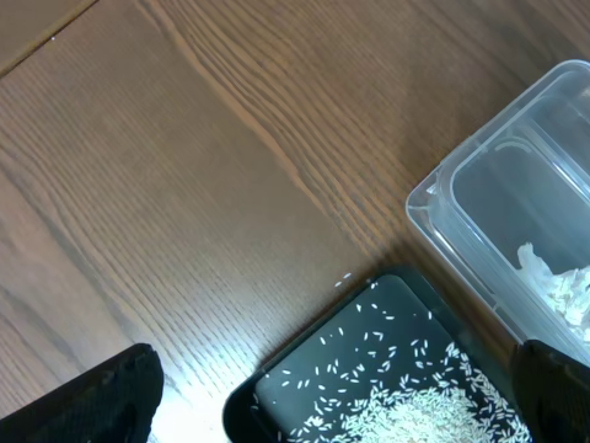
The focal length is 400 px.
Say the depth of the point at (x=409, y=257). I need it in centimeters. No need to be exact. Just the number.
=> 34
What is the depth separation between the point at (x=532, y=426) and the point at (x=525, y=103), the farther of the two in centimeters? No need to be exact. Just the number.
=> 26
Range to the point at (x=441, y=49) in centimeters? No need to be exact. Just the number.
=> 36
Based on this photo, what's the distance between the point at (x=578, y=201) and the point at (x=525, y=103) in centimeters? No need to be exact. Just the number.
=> 10
